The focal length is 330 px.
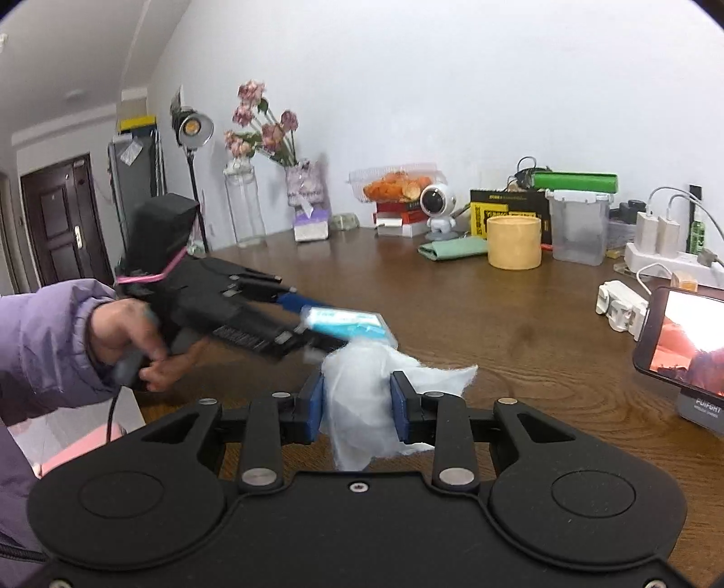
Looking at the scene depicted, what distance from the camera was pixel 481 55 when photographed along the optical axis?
1.954 feet

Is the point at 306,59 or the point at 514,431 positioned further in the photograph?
the point at 306,59

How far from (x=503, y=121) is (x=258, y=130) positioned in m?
0.856

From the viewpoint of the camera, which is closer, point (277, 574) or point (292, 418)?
point (277, 574)

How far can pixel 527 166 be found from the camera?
2.079 feet

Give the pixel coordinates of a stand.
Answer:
(703, 411)

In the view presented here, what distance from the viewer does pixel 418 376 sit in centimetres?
13.1

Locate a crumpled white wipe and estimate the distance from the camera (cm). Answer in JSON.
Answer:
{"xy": [367, 398], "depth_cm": 12.1}

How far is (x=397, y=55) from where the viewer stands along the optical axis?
0.749 m

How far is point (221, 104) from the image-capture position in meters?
1.536

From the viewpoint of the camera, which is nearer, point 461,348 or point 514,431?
point 514,431

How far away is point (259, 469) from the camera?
5.7 centimetres

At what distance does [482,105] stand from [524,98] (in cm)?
10.9

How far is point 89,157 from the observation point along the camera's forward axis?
2854 mm

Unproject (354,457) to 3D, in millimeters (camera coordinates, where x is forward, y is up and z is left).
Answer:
(116, -59, 1)

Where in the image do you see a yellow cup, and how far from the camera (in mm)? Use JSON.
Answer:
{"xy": [515, 242], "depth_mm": 469}

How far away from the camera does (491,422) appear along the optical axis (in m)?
0.084

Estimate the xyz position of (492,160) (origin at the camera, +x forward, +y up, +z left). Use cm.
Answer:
(69.3, 32.3, -31.5)

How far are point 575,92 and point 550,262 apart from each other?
38.3 centimetres

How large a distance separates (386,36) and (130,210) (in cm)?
277.5

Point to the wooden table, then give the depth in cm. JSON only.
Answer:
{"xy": [521, 335], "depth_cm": 30.4}
